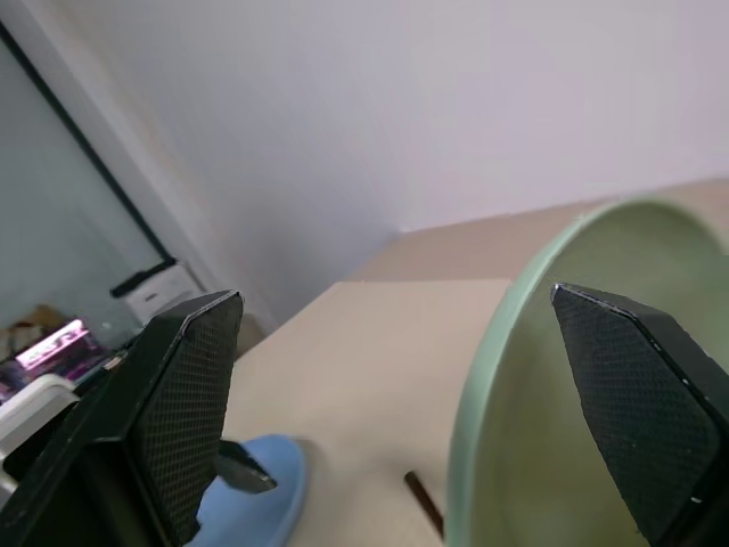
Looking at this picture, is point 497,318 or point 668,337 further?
point 497,318

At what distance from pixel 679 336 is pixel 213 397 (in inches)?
3.12

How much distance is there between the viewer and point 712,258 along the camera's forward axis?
141mm

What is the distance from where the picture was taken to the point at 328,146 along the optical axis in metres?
0.967

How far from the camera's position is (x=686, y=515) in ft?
0.208

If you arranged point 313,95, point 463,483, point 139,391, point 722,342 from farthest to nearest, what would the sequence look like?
point 313,95
point 722,342
point 463,483
point 139,391

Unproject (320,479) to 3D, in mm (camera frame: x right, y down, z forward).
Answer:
(-34, 184, 400)

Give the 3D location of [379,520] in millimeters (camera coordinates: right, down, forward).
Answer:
(16, 182, 328)

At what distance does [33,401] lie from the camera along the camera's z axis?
0.207 m

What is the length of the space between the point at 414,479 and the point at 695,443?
0.312 m

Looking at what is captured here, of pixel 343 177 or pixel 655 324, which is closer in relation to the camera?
pixel 655 324

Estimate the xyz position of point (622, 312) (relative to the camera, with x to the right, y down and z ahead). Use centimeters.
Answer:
(4.6, 0.7, 7.8)

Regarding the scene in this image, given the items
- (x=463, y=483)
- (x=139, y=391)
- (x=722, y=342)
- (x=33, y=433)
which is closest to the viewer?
(x=139, y=391)

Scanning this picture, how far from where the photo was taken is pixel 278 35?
2.853 feet

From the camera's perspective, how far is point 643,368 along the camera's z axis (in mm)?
72

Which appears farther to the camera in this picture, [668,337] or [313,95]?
[313,95]

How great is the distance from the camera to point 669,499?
2.61 inches

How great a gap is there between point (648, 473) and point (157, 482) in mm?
75

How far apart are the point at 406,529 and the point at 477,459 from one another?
0.839 feet

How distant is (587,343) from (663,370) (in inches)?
0.85

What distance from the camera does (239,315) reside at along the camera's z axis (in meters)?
0.099

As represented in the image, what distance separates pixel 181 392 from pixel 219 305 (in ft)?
0.068

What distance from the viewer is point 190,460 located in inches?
2.79
